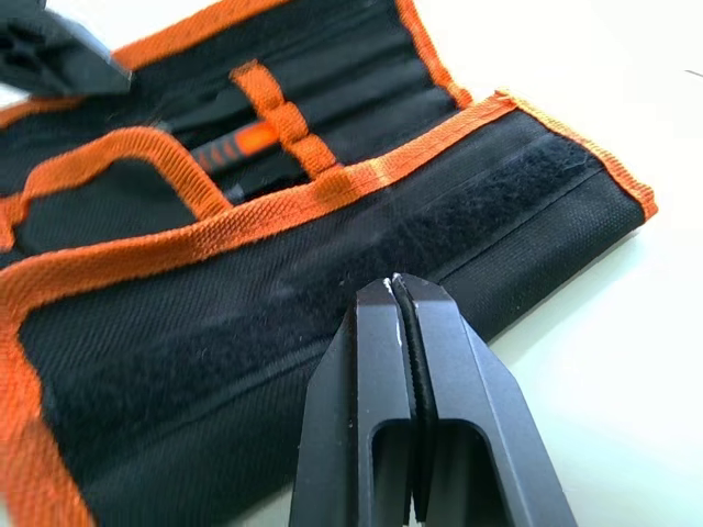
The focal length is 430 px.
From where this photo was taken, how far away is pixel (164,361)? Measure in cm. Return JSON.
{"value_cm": 8.5}
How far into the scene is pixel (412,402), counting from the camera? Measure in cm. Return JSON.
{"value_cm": 5.5}
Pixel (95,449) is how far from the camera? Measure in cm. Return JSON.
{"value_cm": 7.7}
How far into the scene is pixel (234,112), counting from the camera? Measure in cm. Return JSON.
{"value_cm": 12.9}
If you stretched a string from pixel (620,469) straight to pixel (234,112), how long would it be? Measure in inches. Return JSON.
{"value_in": 5.2}
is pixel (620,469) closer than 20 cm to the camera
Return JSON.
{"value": true}
